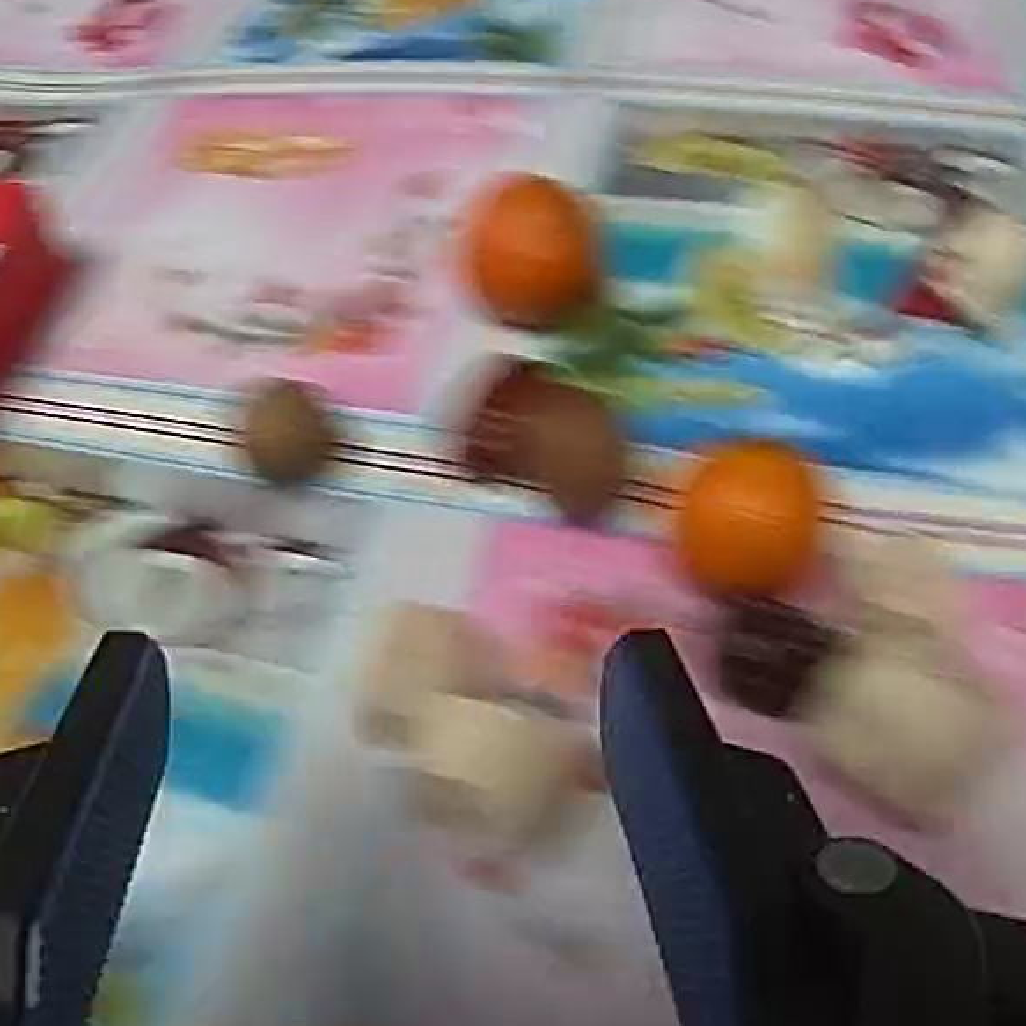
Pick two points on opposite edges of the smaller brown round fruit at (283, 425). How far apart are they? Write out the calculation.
Actual size ≈ 2.2 cm
Endpoints: (266, 381), (306, 481)
Size in the image = √((306 − 266)² + (481 − 381)²) = 108 px
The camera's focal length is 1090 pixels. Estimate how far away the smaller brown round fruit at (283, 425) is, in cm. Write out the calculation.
Depth = focal length × actual size / size in the image = 1090 × 2.2 / 108 = 22.2 cm
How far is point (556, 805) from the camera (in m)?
0.168
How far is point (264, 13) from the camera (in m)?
0.397
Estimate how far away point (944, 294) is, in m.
0.219
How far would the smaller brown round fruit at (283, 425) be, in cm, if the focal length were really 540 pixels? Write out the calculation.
Depth = focal length × actual size / size in the image = 540 × 2.2 / 108 = 11.0 cm
